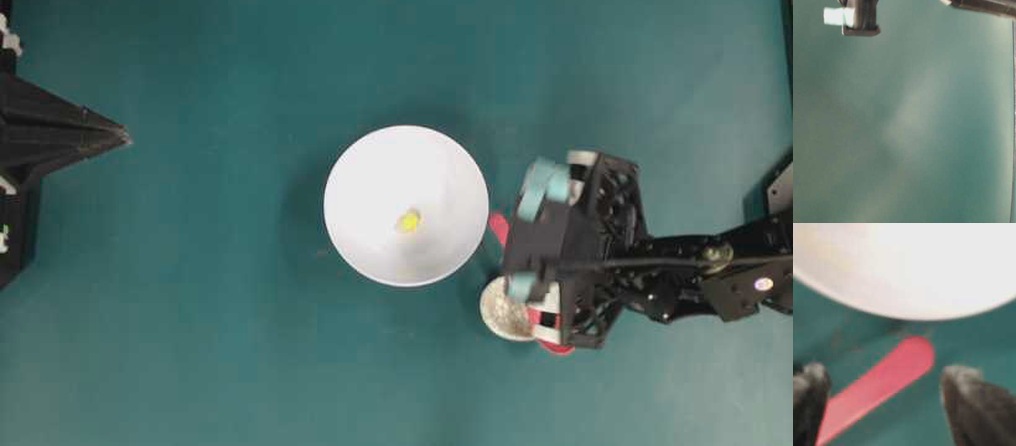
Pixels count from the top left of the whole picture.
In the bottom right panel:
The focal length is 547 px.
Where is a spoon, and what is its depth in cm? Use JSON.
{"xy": [874, 385], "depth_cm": 23.4}
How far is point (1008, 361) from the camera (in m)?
0.279
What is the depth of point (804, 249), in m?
0.206
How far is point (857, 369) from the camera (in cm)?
26.2
